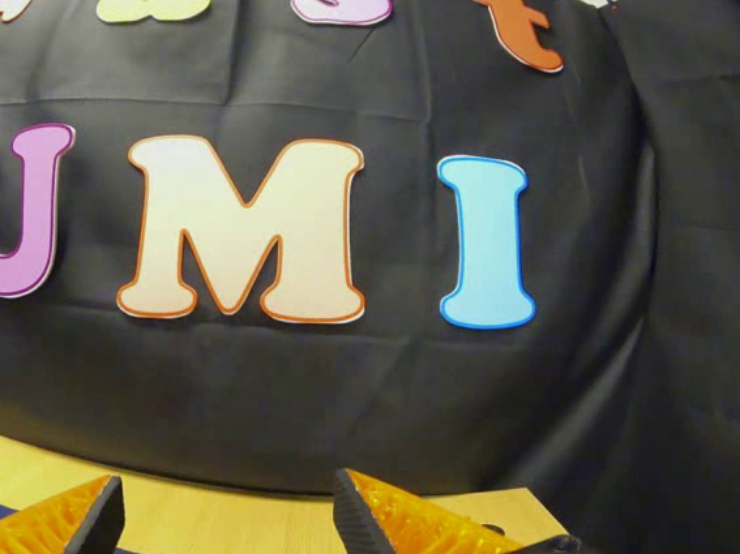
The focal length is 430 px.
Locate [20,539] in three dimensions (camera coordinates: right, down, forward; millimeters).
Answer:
(-81, 79, 58)

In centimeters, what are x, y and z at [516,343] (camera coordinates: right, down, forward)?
(25.3, 11.9, 67.1)

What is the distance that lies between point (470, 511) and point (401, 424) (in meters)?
0.24

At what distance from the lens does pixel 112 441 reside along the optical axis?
1.723 ft

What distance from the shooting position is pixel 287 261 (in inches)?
22.24

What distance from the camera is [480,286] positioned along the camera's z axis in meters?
0.65

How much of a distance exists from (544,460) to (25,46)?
1387 mm

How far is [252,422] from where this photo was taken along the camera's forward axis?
1.856ft

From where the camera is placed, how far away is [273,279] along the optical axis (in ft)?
1.84

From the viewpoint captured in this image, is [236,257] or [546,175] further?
[546,175]

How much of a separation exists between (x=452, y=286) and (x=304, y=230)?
0.801ft

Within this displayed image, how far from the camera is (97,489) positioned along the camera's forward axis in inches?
3.92

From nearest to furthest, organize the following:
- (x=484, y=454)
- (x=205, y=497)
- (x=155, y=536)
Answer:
(x=155, y=536), (x=205, y=497), (x=484, y=454)

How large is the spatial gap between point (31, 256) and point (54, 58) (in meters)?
0.42

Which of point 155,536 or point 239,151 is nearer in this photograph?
point 155,536

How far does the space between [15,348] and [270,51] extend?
2.299 ft

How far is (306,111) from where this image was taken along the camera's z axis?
1.924ft

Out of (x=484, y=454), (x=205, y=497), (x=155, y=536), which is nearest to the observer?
(x=155, y=536)

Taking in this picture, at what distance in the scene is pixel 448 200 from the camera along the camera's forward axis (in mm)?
643

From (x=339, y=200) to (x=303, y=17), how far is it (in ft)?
1.30

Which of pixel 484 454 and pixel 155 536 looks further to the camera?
pixel 484 454

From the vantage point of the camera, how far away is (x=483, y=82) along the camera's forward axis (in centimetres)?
68.2

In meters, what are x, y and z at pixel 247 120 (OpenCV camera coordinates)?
(-0.166, -0.266, 0.561)
